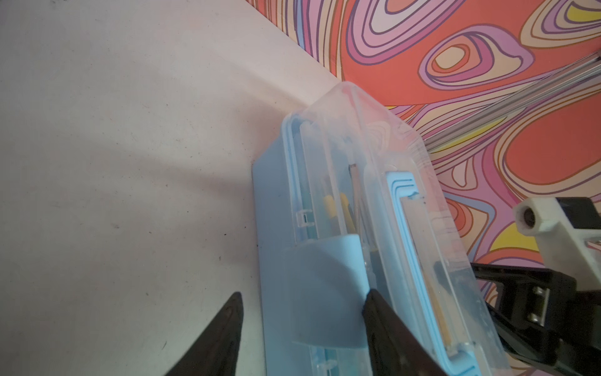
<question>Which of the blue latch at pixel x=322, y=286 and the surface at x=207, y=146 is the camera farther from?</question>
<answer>surface at x=207, y=146</answer>
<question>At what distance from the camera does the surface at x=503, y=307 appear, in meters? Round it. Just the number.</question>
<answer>0.19</answer>
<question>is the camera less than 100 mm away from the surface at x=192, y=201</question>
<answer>no</answer>
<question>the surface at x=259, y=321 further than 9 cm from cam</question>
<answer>yes</answer>
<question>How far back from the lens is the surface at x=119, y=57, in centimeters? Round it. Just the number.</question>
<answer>18</answer>
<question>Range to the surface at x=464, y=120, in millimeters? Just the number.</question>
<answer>664</answer>
